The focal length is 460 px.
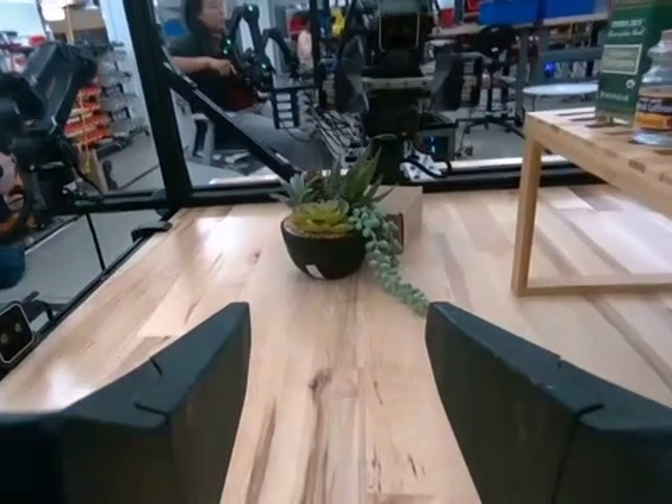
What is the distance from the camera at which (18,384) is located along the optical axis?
0.36 m

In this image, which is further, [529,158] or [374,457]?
[529,158]

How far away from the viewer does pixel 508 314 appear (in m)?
0.41

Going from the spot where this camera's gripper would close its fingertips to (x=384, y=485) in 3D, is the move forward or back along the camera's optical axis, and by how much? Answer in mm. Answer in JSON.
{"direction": "forward", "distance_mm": 152}

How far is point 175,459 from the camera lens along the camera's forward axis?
59 mm

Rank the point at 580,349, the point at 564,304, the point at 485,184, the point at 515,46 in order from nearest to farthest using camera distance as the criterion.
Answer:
the point at 580,349, the point at 564,304, the point at 485,184, the point at 515,46

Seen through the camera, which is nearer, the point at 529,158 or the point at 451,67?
the point at 529,158

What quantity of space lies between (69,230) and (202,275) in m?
2.78

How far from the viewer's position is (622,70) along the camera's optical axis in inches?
12.09

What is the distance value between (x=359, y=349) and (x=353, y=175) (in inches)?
7.93

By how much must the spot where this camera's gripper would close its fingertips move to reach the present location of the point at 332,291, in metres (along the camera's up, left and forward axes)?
(-0.022, 0.006, 0.360)

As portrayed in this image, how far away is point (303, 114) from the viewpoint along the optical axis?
2.09 m

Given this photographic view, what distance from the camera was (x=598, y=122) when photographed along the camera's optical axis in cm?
33.5

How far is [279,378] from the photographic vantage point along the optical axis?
13.82 inches

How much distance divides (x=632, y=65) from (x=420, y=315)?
239 millimetres

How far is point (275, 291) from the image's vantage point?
1.568 ft

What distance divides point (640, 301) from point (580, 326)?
7.6cm

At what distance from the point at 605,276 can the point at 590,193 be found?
27.4 cm

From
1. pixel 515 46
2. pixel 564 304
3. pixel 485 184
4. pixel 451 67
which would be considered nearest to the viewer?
pixel 564 304

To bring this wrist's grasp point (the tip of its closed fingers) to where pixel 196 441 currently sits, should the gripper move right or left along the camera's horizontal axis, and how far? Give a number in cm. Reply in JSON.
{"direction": "left", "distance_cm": 2.2}

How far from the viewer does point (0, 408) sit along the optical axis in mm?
334

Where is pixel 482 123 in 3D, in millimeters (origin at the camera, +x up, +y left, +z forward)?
(1051, -1192, 3827)

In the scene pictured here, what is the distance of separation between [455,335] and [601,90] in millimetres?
318

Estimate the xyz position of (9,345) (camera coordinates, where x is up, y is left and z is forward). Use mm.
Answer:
(-82, 288, 376)

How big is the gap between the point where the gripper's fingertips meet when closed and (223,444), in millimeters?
39

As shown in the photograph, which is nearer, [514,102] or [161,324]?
[161,324]

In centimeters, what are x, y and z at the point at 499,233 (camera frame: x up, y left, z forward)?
(2.3, -19.8, 57.3)
